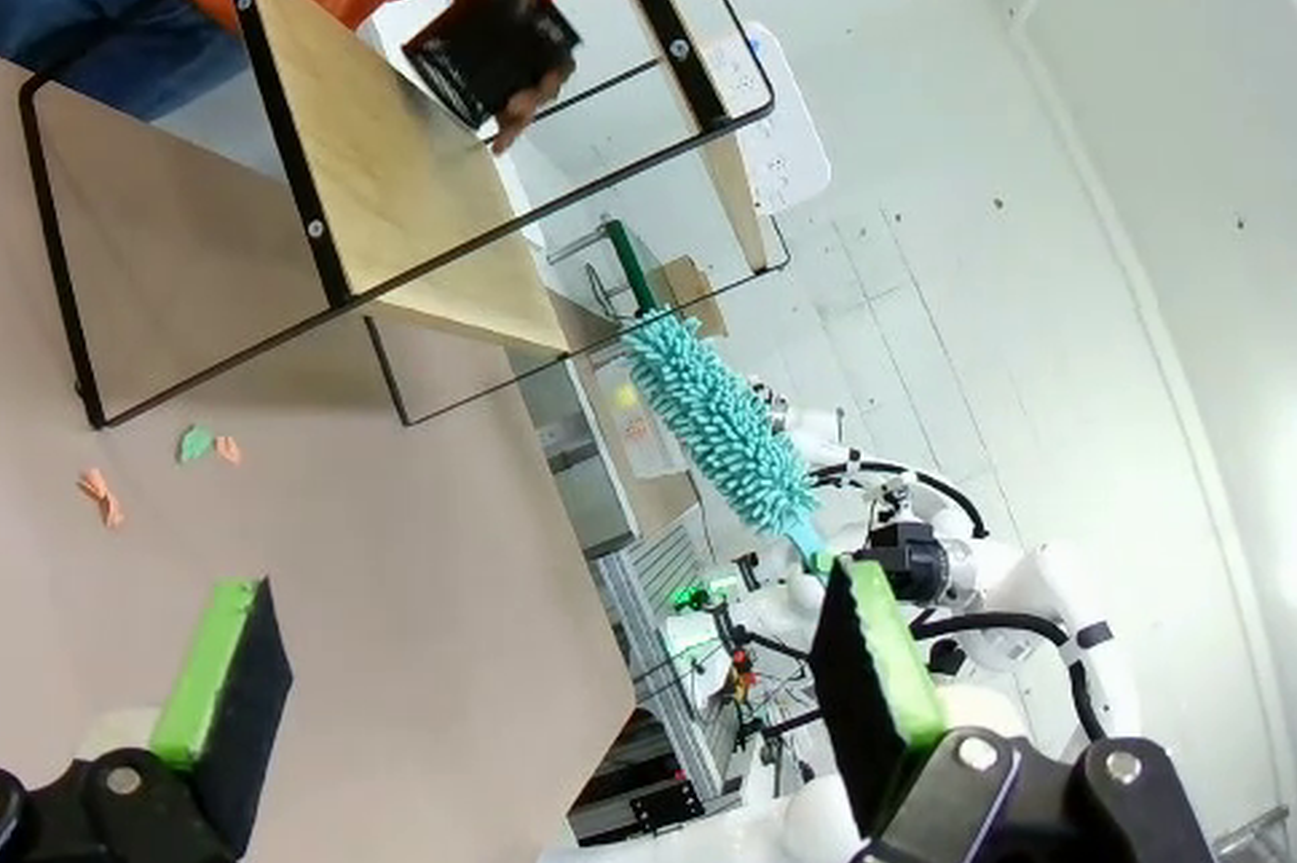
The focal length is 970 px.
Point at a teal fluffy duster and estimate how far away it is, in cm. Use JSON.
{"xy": [684, 381], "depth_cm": 100.7}
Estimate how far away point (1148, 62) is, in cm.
254.0
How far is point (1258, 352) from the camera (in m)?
2.52
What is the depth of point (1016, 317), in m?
3.53
